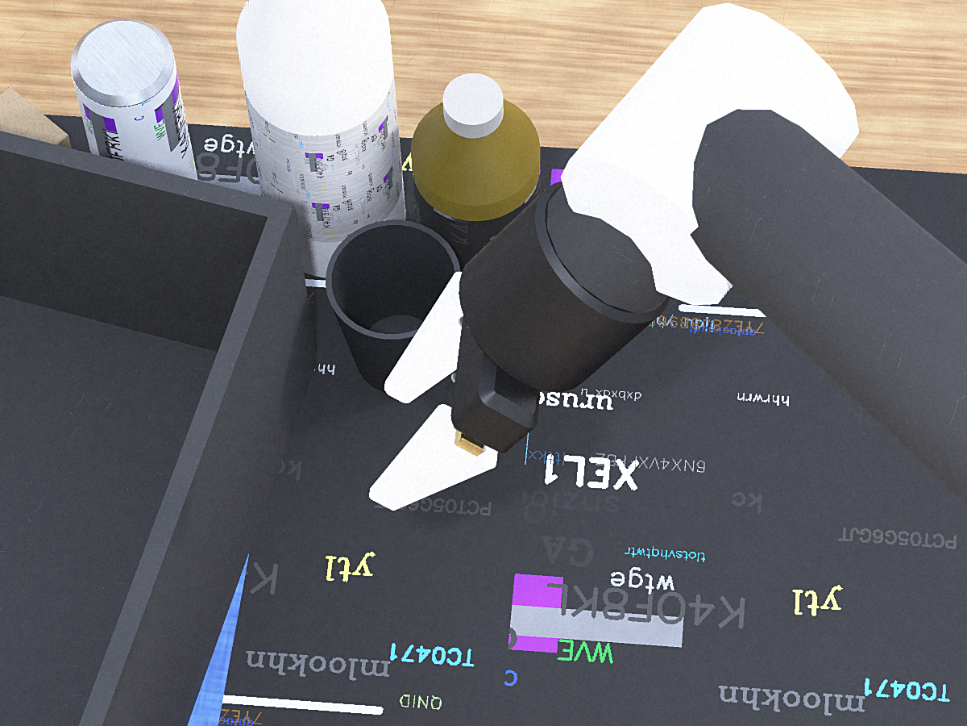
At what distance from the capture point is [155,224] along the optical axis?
67.89 inches

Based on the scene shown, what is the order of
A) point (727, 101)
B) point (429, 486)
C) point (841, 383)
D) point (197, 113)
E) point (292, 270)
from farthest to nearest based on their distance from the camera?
point (197, 113) → point (292, 270) → point (429, 486) → point (727, 101) → point (841, 383)

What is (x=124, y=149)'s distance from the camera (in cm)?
179.7

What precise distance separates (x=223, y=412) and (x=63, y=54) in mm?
1136

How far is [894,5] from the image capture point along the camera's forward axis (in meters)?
2.73

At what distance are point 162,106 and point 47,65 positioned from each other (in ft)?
3.20

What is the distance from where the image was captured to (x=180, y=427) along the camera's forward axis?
1.82 metres

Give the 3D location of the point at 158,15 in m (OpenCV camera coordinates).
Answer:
(-0.258, -0.276, 2.745)

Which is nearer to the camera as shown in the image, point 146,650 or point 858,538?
point 146,650

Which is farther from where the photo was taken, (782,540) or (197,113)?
(197,113)

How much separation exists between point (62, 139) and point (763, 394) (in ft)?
1.30

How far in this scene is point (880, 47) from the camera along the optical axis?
8.911 feet

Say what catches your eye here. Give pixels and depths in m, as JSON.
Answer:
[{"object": "can", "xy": [132, 97], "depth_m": 1.757}]

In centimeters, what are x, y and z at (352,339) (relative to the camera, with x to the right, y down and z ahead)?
(-6.7, -1.2, 176.9)

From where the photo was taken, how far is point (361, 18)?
168.2 centimetres

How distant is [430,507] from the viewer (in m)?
1.79

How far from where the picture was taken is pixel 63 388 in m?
1.83

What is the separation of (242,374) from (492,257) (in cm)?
23.7
